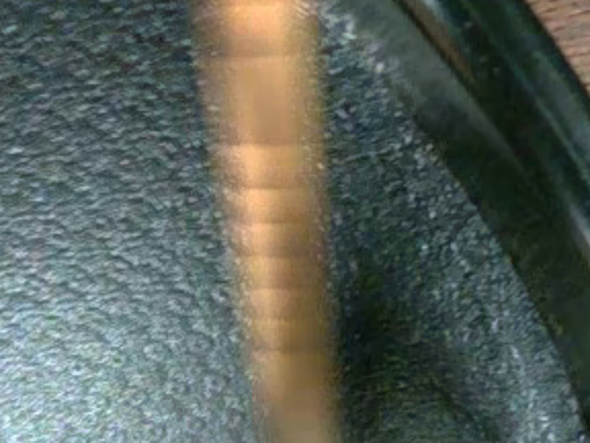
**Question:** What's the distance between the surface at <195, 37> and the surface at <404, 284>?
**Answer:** About 4.1 centimeters

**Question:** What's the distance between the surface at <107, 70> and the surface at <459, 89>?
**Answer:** About 4.4 centimeters

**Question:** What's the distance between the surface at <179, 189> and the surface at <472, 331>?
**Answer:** About 4.4 centimeters

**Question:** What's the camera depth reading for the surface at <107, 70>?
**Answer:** About 8.7 centimeters

